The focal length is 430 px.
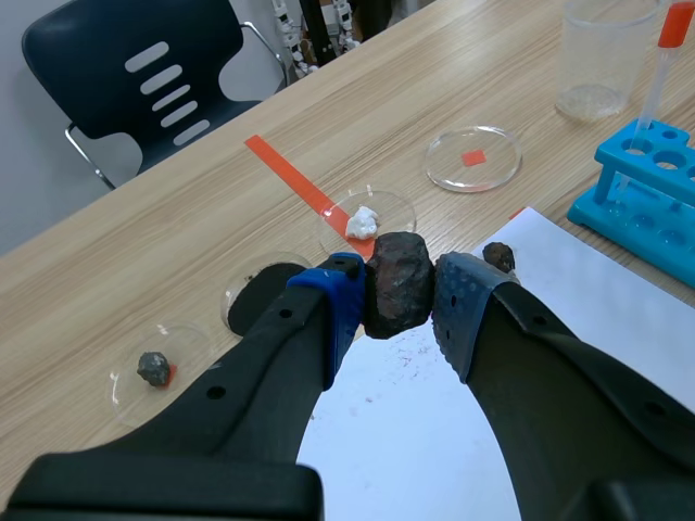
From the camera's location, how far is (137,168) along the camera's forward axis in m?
1.144

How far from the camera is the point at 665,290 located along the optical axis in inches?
11.67

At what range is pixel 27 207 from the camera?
0.976 meters

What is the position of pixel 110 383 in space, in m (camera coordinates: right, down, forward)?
(-0.203, 0.097, 0.356)

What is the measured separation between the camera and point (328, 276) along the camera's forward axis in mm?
119

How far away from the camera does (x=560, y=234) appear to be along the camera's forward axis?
343 mm

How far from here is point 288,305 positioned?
0.107 m

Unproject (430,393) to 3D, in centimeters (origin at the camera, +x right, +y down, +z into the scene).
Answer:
(5.4, 8.5, 29.1)

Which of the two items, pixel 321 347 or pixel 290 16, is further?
pixel 290 16

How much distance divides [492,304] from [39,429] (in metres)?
0.394

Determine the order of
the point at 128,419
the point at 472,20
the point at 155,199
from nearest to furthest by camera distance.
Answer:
the point at 128,419
the point at 155,199
the point at 472,20

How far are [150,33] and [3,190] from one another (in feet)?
1.552

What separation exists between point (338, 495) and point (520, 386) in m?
0.208

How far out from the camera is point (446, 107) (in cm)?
48.1

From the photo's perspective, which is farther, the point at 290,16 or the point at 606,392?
the point at 290,16

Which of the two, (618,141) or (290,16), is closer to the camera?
(618,141)

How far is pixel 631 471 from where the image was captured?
0.066m

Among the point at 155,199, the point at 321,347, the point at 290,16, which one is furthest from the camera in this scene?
the point at 290,16

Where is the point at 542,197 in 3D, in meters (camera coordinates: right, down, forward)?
(0.167, -0.063, 0.372)

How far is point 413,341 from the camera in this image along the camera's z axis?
31.7cm

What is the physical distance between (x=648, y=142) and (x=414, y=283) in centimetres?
26.4

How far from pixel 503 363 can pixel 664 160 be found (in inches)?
10.54
